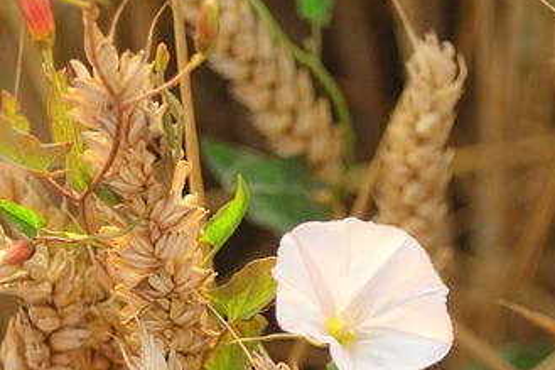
Longest visible extent of the white flower at pixel [363, 299]?

3.8 cm

